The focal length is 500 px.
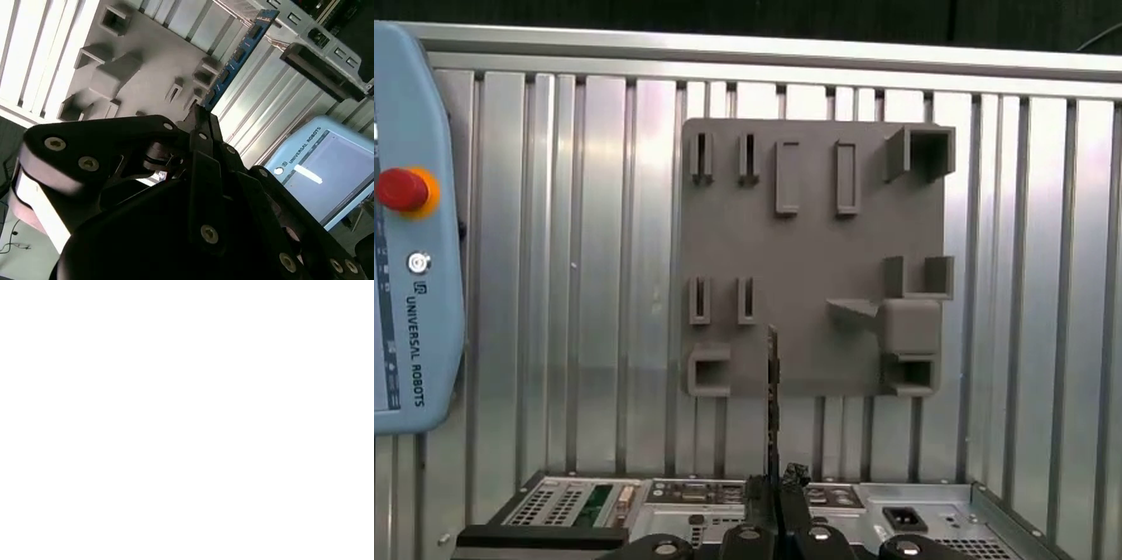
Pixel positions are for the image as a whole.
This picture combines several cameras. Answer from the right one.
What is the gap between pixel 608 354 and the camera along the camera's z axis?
394mm

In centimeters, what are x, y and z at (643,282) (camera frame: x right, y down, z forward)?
(-8.2, 0.2, 39.5)

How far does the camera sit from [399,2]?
120.0 cm

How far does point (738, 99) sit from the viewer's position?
15.64 inches

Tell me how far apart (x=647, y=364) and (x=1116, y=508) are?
0.406 metres

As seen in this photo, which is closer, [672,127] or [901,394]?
[901,394]

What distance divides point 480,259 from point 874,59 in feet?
1.148

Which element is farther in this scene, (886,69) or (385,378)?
(886,69)

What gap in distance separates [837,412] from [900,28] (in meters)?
1.130

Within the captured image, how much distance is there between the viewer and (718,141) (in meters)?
0.391

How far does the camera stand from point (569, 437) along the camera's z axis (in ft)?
1.290

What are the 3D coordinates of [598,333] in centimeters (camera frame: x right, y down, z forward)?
(-11.8, 4.3, 39.4)

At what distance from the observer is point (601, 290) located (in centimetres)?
39.3

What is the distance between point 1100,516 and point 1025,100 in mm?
351

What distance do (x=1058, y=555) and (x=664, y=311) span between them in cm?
30.6

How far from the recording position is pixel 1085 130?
0.411 meters

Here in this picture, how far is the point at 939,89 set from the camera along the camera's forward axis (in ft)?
1.331

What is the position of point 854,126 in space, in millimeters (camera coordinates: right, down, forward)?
(84, -120, 395)

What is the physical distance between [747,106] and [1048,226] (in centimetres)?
26.3

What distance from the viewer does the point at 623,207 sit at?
0.394 metres
